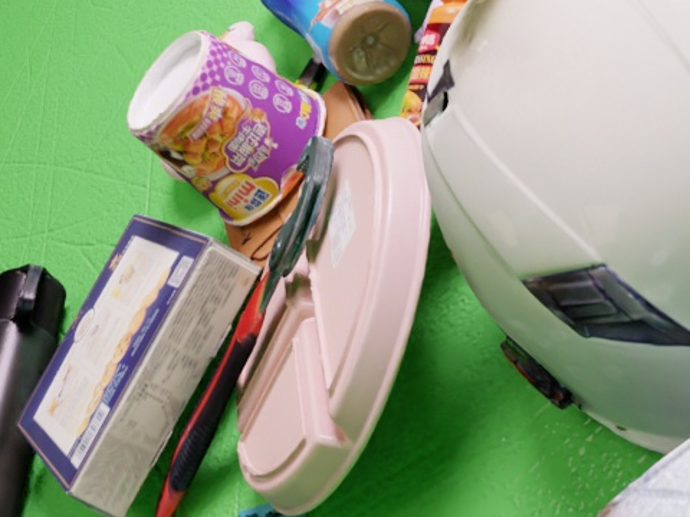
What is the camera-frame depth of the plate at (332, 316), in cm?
73.6
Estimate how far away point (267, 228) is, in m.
0.877
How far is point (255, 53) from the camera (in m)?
0.998
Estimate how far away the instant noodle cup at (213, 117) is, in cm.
88.7
